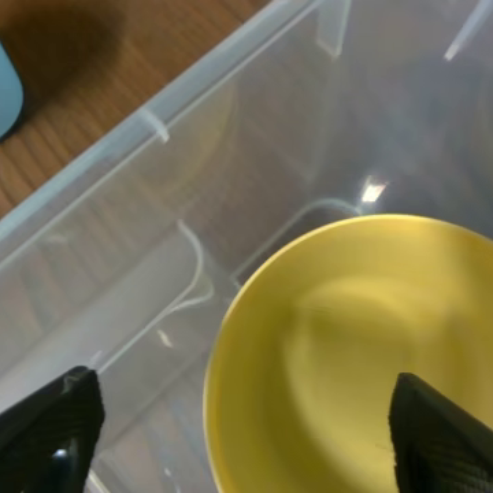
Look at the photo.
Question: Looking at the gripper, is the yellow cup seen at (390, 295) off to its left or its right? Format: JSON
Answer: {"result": "right"}

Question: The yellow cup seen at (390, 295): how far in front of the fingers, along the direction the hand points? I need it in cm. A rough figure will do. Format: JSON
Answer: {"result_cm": 7}

